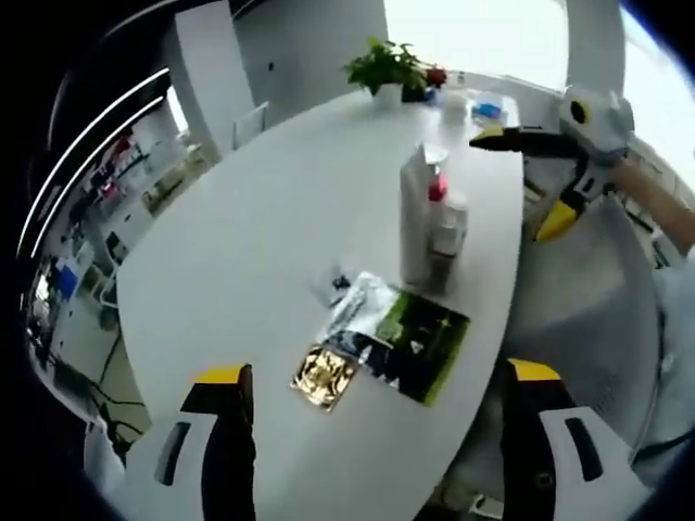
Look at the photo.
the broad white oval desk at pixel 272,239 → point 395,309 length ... 268 mm
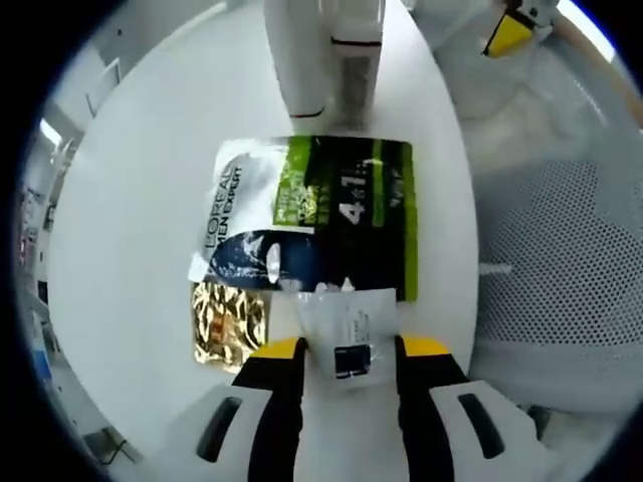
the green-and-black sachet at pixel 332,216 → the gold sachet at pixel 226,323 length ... 103 mm
